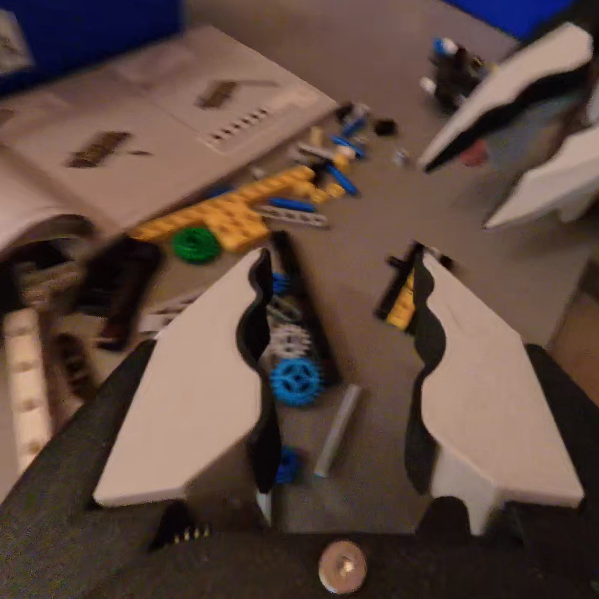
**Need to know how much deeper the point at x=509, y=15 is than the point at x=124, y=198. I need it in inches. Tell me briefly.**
6.0 inches behind.

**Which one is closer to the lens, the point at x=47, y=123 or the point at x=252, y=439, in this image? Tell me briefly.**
Should be the point at x=252, y=439.

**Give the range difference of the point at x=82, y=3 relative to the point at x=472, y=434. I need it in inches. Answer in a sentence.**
It's 7.1 inches deeper.

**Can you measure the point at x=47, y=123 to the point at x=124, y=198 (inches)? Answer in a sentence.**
I get 3.0 inches.

